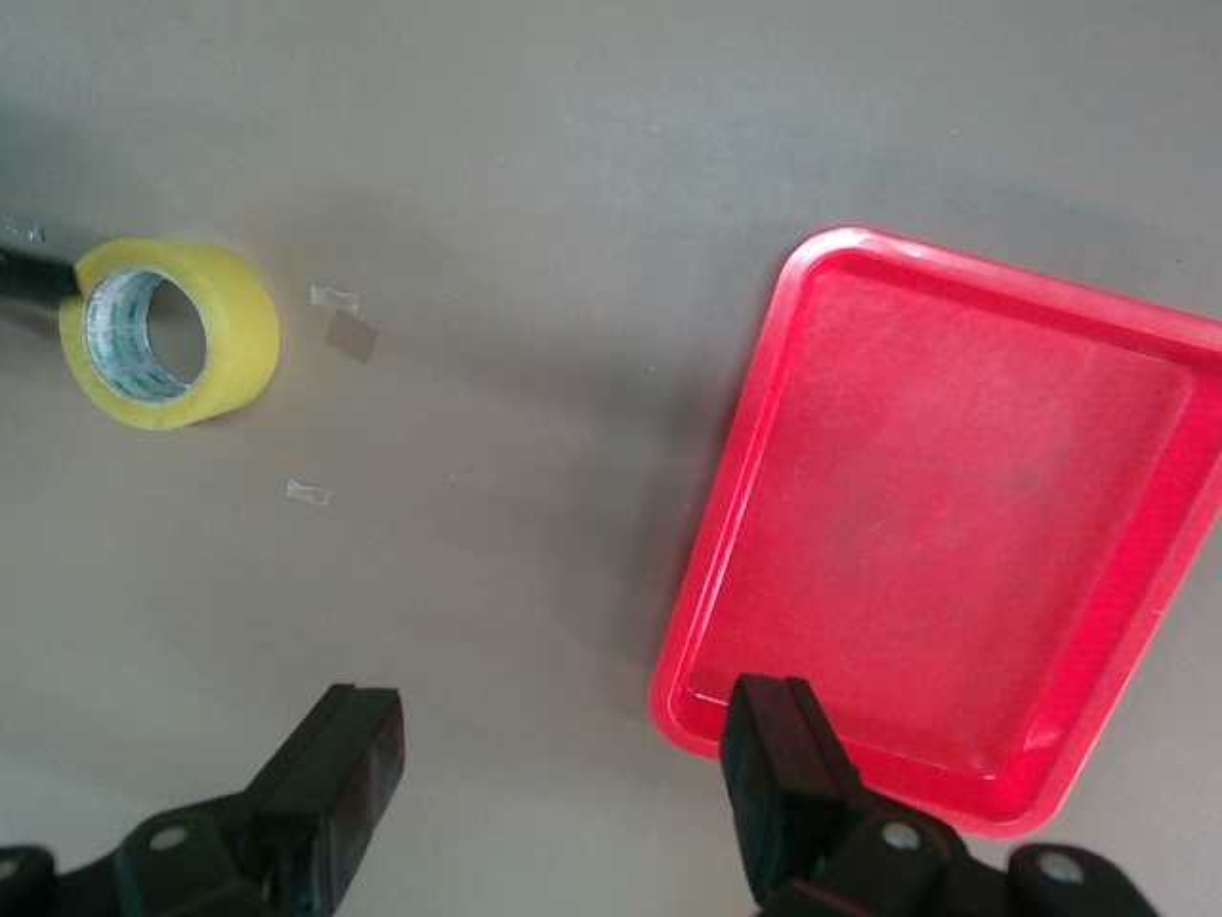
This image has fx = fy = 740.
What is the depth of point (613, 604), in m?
0.485
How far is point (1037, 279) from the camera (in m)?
0.384
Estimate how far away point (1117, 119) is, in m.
0.380
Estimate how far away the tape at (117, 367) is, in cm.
42.8
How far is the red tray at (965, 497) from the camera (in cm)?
41.6
